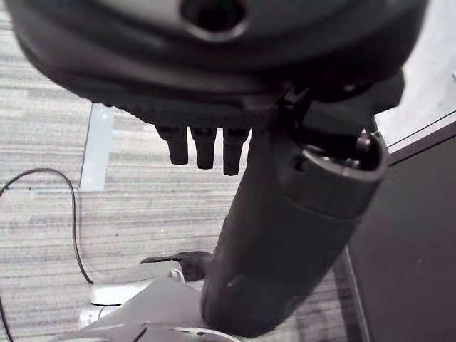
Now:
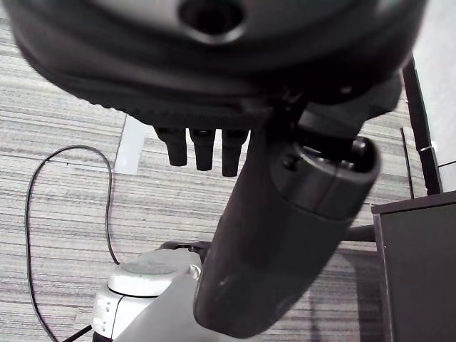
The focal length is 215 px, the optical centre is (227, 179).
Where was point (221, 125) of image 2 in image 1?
on the gripper
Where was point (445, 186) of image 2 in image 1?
out of view
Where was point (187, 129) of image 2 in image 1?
on the gripper
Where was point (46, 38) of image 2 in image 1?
on the gripper
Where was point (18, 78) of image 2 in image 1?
hidden
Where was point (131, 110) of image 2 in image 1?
on the gripper
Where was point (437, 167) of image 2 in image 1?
out of view
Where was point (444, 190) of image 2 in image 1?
out of view
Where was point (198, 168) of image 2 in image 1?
on the gripper
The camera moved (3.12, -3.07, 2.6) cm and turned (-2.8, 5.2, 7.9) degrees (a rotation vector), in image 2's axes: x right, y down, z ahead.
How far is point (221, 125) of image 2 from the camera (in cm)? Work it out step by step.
Same point in image 1: it moves with the camera, so can't triangulate
Depth by eye ≈ 7.0 cm
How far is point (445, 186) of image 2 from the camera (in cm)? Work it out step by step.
Same point in image 1: out of view, so can't triangulate
Depth by eye ≈ 53.5 cm
